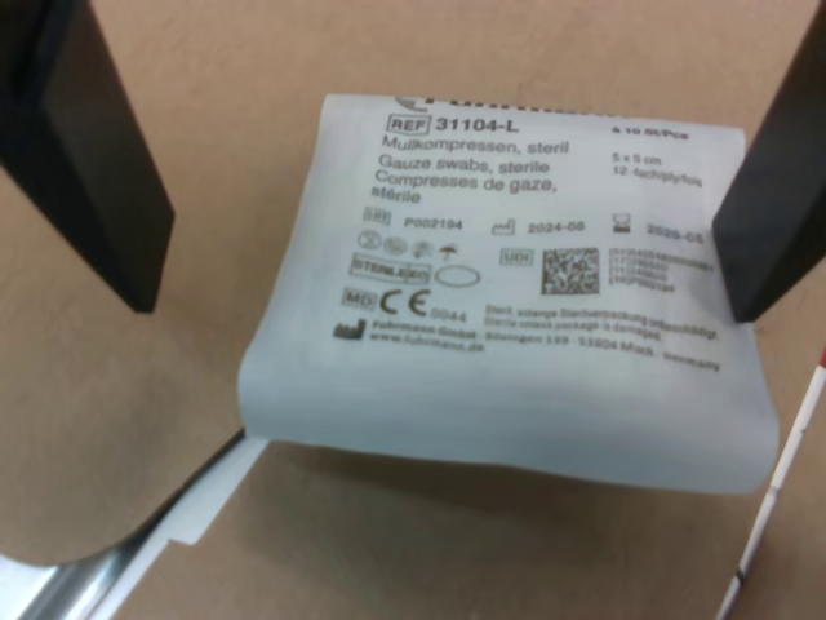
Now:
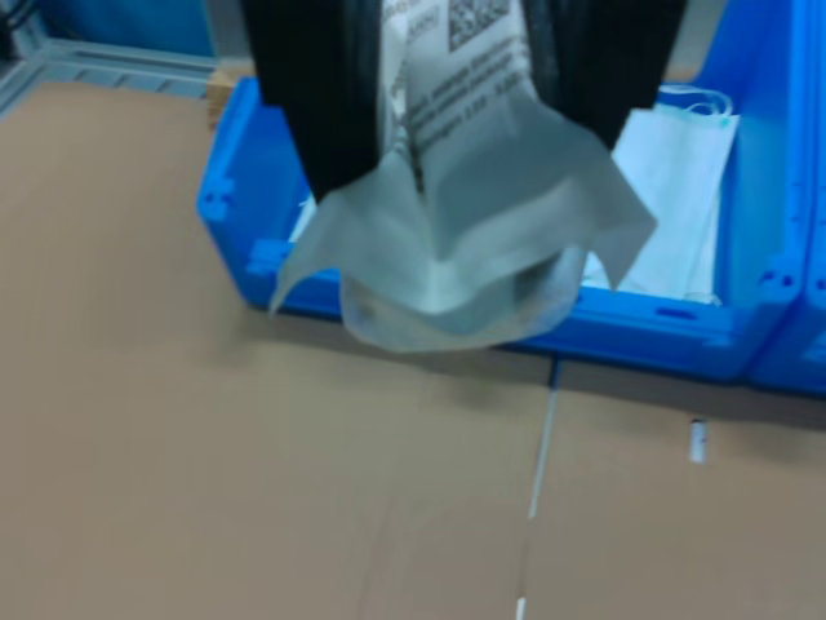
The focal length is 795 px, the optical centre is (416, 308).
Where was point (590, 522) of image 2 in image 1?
out of view
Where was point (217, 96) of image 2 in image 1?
out of view
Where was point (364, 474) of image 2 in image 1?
out of view
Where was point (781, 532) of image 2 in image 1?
out of view
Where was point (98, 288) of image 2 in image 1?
out of view
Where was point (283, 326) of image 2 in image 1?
out of view
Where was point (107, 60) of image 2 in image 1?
out of view
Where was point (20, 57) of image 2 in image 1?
out of view
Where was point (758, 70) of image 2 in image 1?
out of view
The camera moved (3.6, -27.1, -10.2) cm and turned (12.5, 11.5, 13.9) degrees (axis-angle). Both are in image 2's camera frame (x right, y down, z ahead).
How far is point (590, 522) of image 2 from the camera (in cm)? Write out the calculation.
Same point in image 1: out of view, so can't triangulate
Estimated depth ~ 40.8 cm
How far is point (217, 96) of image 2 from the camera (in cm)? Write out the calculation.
Same point in image 1: out of view, so can't triangulate
Estimated depth ~ 60.3 cm
